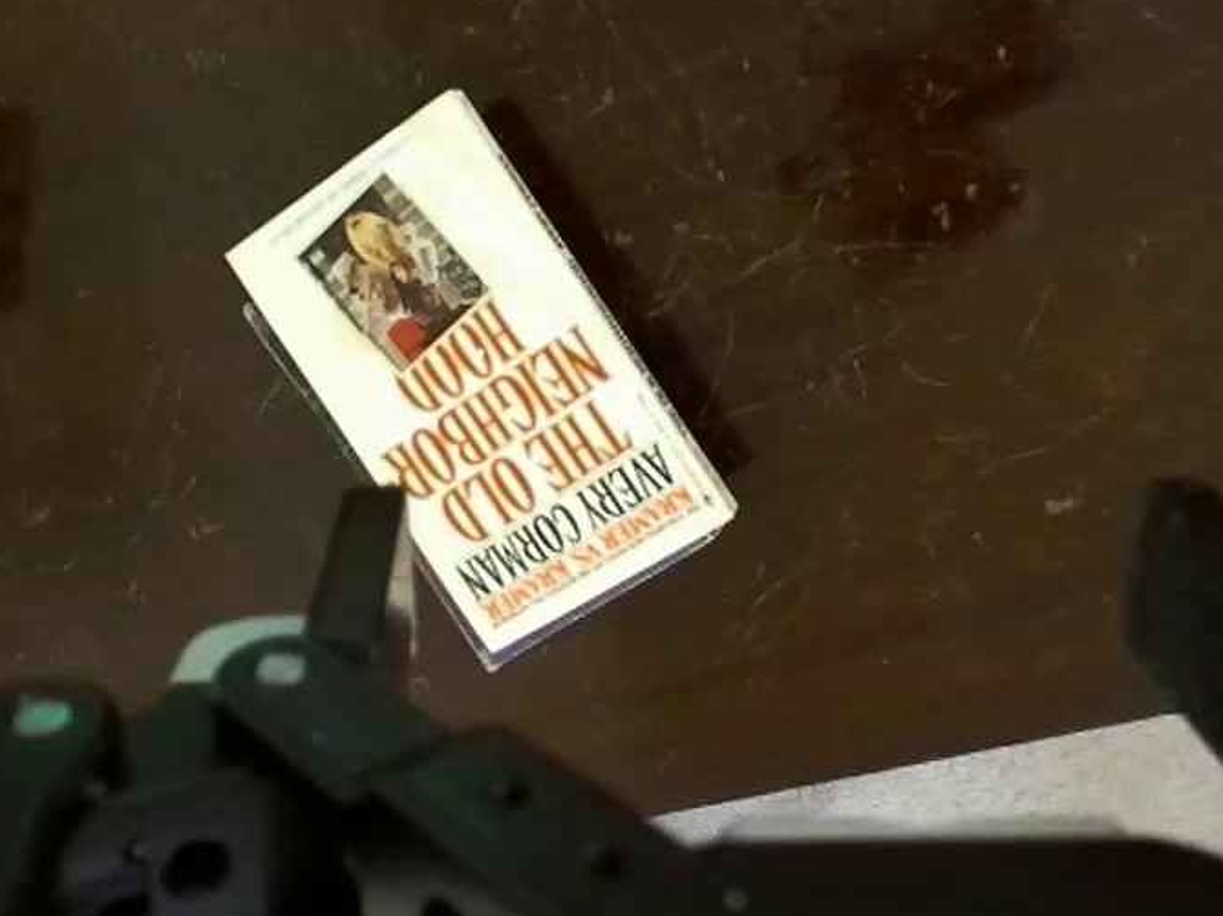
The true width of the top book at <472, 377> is 11.0 cm.
